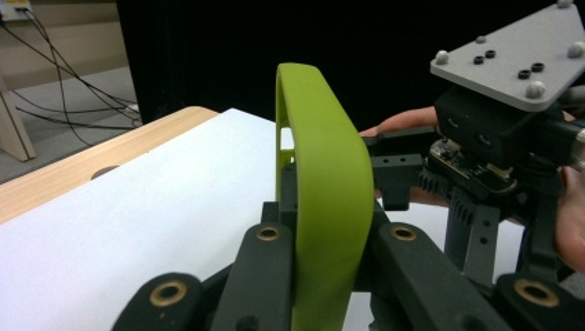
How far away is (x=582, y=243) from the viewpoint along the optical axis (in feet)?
0.39

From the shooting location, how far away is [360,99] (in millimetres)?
1040

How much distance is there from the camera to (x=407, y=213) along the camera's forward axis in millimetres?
380

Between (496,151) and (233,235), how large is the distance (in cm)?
25.2

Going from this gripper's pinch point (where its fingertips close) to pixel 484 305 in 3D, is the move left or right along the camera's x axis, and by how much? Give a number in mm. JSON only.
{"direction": "right", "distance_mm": 24}

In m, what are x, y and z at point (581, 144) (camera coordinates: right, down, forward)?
(0.114, -0.009, 0.117)

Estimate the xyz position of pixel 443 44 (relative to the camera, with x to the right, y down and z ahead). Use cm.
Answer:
(43.6, -35.0, 85.5)

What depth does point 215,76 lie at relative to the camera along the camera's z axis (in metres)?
1.30

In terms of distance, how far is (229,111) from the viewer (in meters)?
0.56

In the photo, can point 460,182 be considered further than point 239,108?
No

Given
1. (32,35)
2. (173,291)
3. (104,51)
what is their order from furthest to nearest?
(104,51)
(32,35)
(173,291)

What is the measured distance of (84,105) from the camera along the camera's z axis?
1.83 meters

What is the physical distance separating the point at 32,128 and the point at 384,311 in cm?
207.5

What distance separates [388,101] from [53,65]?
1448mm

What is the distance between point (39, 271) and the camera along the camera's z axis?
0.26 m

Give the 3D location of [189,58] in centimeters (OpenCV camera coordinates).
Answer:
(-44.7, -47.1, 130.2)

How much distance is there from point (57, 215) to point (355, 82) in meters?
0.91

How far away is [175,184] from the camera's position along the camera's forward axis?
0.37 meters

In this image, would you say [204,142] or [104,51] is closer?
[204,142]

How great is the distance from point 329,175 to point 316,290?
32 mm

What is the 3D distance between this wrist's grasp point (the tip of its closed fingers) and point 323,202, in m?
0.04

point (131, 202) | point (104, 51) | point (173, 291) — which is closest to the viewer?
point (173, 291)

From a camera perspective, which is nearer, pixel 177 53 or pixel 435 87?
pixel 435 87

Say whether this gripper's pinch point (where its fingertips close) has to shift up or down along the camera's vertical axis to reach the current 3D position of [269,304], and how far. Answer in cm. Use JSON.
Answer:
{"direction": "down", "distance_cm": 1.7}

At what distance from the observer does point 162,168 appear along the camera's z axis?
394 millimetres

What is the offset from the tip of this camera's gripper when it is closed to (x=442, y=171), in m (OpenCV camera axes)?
(0.074, -0.004, 0.052)

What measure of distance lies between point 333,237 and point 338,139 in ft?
0.08
